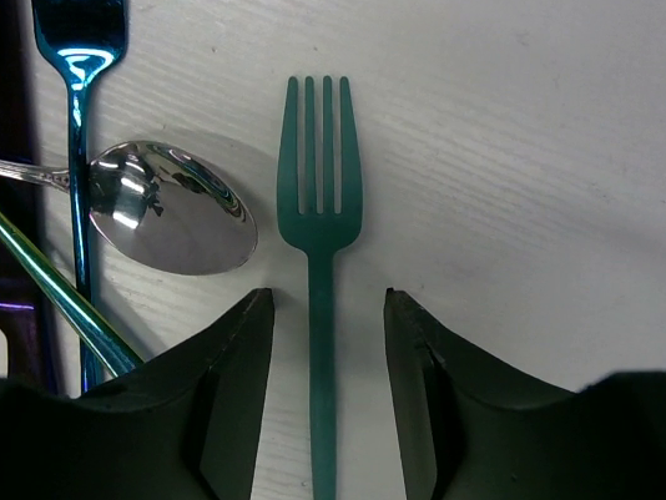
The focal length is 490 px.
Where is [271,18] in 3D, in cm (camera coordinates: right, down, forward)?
(-1.6, -6.1, 12.6)

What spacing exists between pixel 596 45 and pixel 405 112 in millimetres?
55

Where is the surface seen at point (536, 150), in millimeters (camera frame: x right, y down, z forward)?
(59, -29, 141)

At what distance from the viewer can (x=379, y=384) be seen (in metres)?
0.16

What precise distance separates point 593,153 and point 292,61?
3.55 inches

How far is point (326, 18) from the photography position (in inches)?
5.00

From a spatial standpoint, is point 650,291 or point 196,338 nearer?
point 196,338

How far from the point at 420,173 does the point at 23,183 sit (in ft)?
0.37

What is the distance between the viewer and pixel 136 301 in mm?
148

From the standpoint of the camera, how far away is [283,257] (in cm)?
14.6

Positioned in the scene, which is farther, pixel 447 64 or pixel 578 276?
pixel 578 276

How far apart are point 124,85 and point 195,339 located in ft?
0.24

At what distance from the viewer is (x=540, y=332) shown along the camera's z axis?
159 mm

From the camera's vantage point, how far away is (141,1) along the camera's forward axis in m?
0.12

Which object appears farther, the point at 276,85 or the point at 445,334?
the point at 276,85

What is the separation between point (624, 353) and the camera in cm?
16.3

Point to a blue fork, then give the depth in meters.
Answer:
(75, 46), 0.123 meters

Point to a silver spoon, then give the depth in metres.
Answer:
(175, 227), 0.132 metres

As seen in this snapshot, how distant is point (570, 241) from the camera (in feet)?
0.49
